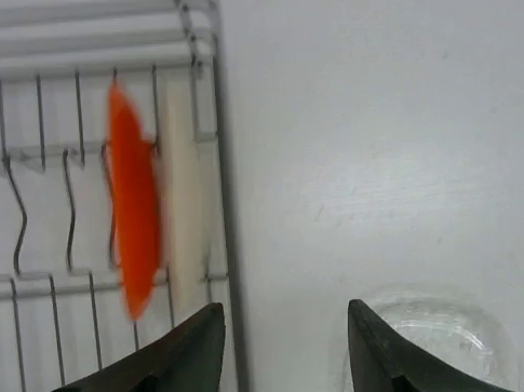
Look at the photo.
Left or right of the claw is the dish rack located at (43, 319)?
Left.
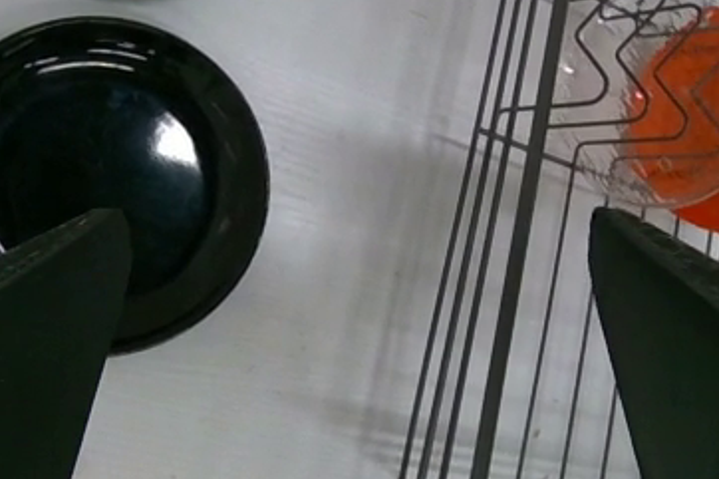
Left or right of the claw is the black plate located at (80, 114)?
Left.
